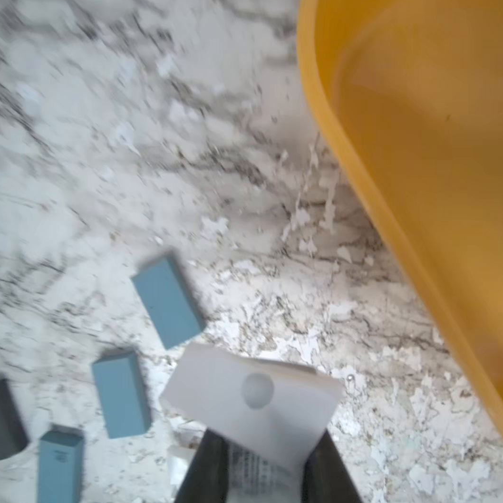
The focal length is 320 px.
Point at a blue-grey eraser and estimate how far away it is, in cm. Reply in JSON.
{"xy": [160, 287], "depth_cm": 17.6}
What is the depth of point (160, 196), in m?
0.180
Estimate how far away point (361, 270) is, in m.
0.172
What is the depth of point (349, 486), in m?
0.070
